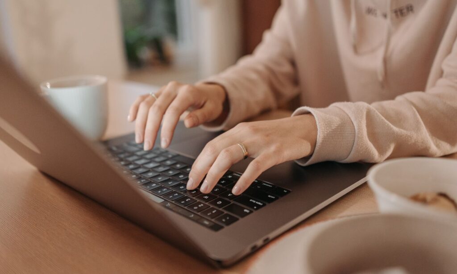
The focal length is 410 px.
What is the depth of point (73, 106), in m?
0.760
